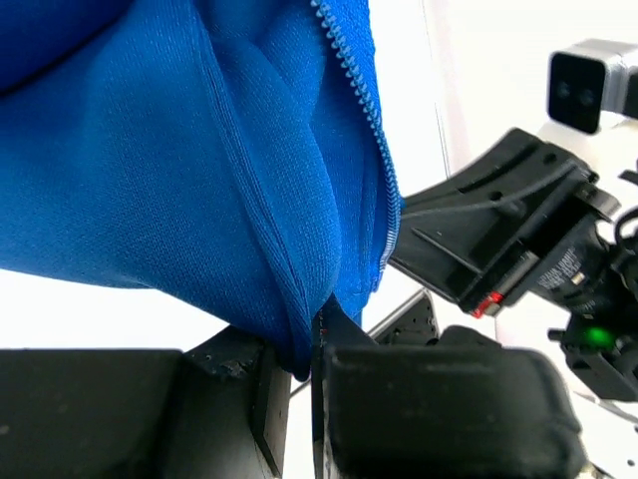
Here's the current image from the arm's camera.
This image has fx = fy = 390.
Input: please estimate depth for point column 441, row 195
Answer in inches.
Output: It's about 8.6 inches away.
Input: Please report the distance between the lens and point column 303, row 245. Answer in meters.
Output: I'd estimate 0.108 meters.
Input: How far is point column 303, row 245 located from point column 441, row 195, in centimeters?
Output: I get 13.5 centimeters.
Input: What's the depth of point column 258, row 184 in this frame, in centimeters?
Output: About 10.3 centimeters.
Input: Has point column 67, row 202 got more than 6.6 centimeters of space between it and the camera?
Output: yes
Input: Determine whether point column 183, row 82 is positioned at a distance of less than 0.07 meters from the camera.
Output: no
